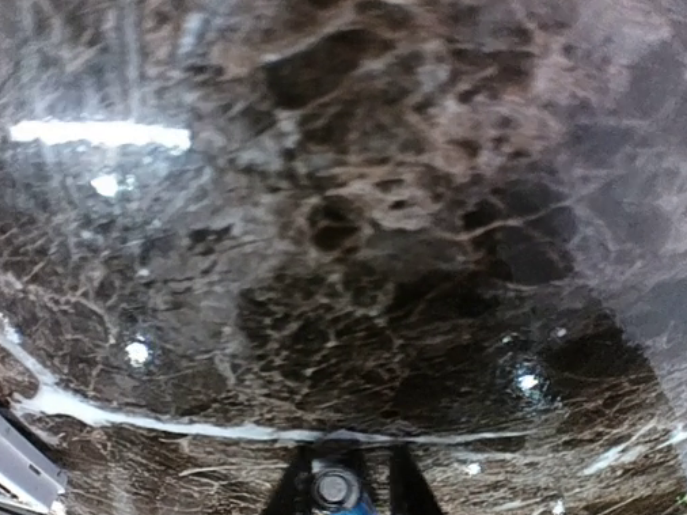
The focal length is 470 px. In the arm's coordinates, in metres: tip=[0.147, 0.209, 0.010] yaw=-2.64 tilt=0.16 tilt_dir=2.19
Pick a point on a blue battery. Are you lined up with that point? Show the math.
Blue battery: at (340, 495)
Where the gripper would land: (351, 462)
Offset right in the picture: about -0.002 m
Offset up in the picture: about 0.010 m, after correcting for the viewing angle (in raw pixels, the point is below the landing spot)
Picture right, in the arm's axes = (cos(yaw), sin(yaw)) = (cos(-2.64), sin(-2.64)) = (-0.877, -0.481)
Picture up, in the arm's axes = (-sin(yaw), cos(yaw)) = (0.481, -0.877)
Move = offset right * picture right + offset up * picture up = -0.002 * (-0.877, -0.481) + 0.010 * (0.481, -0.877) = (0.007, -0.008) m
Goal = tip + move = (0.147, 0.209) + (0.007, -0.008) = (0.154, 0.201) m
Length of the move = sqrt(0.007^2 + (-0.008)^2) = 0.011 m
Lined up (within 0.02 m)? 0.011 < 0.02, so yes
